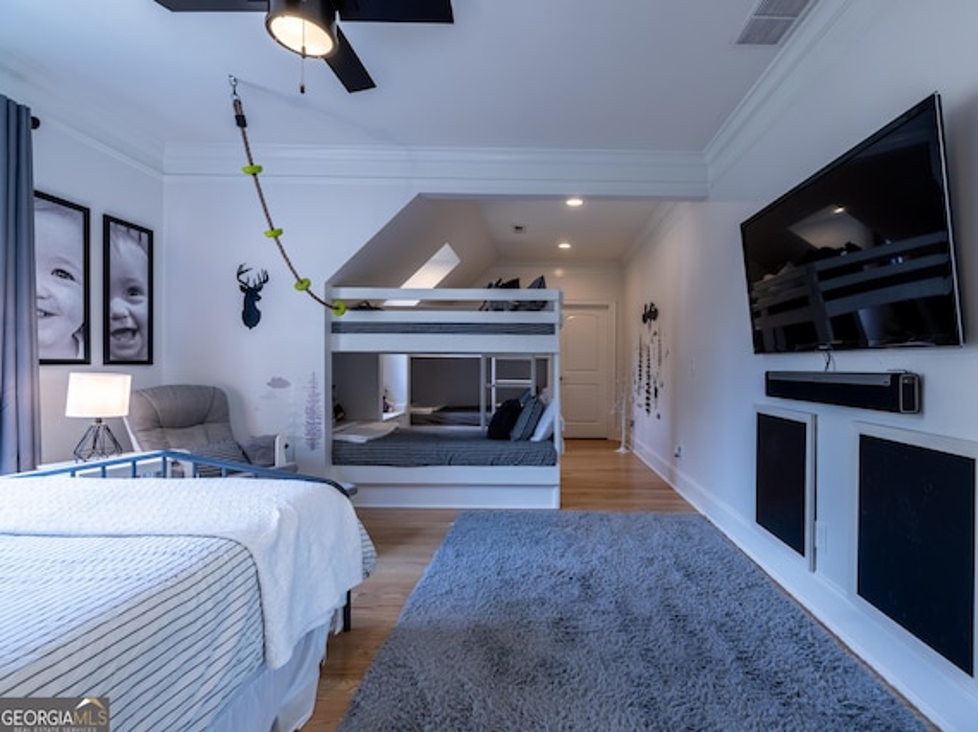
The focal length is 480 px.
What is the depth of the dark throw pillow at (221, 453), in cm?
289.6
